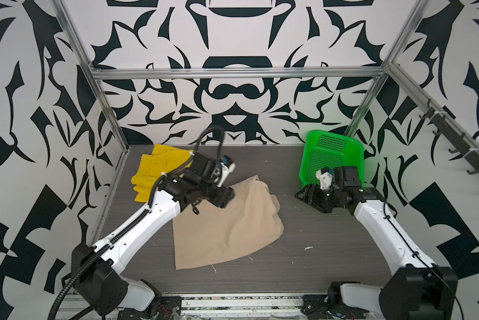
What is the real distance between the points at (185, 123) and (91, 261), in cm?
86.6
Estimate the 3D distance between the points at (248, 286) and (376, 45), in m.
1.035
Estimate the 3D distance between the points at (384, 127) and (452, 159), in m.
0.329
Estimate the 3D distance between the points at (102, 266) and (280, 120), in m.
1.020
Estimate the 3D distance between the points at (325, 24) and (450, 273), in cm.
82.8
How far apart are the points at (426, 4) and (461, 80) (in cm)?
31.6
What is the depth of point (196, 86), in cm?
103.3
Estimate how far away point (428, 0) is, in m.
0.756
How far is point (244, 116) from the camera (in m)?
1.162
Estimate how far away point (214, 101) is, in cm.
109.3
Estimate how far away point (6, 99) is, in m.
0.599
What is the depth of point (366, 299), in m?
0.547
